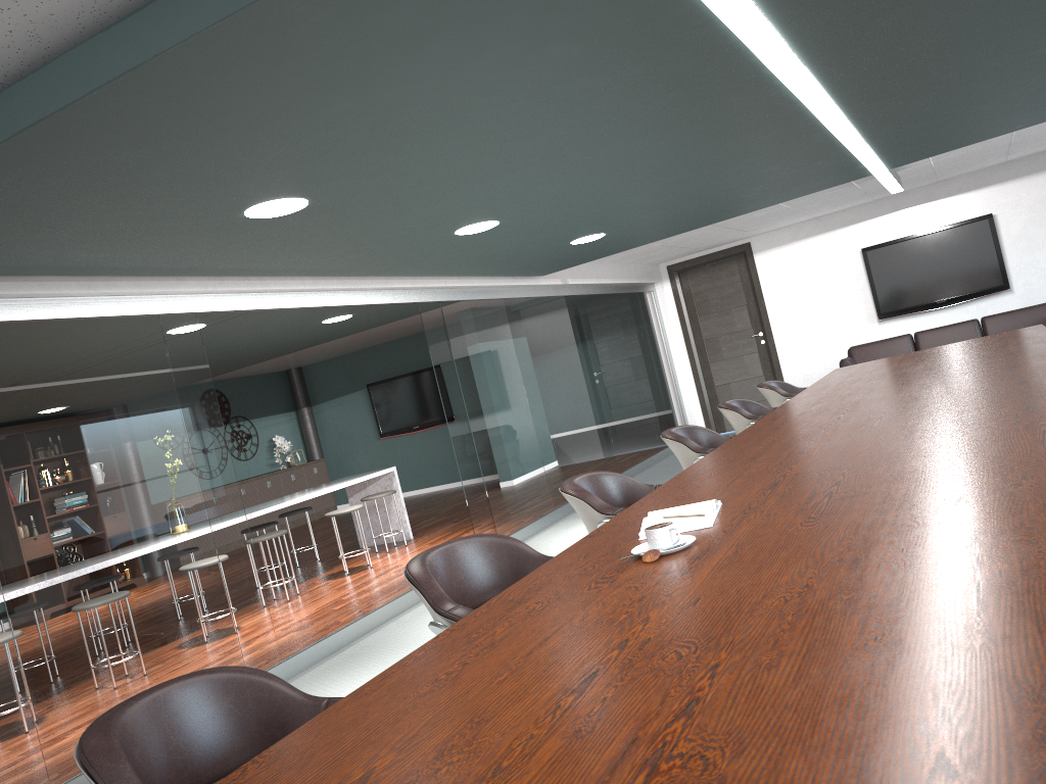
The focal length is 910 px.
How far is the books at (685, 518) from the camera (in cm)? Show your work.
Edges: (640, 527), (718, 511)
Physical size ≈ 20.1 cm
Size in the image = √((718 − 640)² + (527 − 511)²) = 80 px
Distance = focal length × physical size ÷ size in the image = 910 × 20.1 ÷ 80 = 228.6 cm
